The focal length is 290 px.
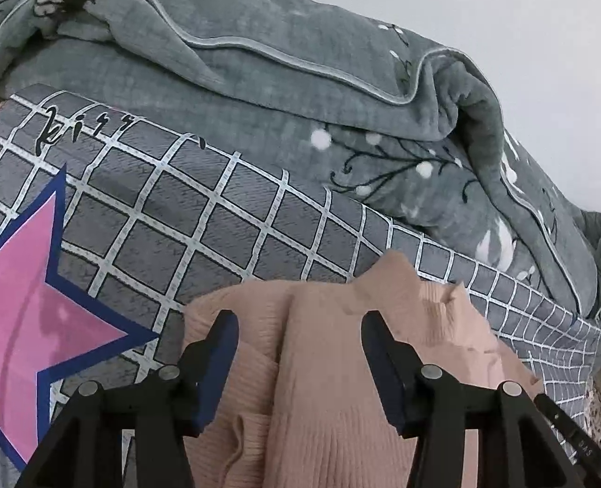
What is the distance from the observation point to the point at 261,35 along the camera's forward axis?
0.675 ft

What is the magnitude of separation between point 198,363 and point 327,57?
26.5 centimetres

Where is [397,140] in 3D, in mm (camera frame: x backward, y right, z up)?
(-263, 97, 103)

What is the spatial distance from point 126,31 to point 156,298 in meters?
0.21

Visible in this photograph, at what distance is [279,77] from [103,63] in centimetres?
16.1

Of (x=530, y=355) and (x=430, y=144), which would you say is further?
(x=530, y=355)

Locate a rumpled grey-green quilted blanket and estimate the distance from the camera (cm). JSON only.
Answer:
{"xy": [304, 74], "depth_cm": 22.0}

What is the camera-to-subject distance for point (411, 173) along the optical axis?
26.5 centimetres

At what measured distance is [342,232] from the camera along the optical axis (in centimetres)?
24.2

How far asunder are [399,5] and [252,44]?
1.544ft

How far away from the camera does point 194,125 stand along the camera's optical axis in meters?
0.21

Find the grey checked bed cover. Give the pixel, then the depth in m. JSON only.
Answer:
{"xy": [220, 209], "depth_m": 0.185}

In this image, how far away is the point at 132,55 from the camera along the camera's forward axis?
177mm

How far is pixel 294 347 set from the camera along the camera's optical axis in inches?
5.59

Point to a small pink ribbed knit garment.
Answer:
(328,340)

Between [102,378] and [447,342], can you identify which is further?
[447,342]

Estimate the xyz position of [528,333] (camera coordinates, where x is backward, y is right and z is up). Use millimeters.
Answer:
(-330, 359, -141)

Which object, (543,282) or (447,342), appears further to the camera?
(543,282)

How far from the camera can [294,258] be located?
208 mm

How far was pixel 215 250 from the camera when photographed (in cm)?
17.6
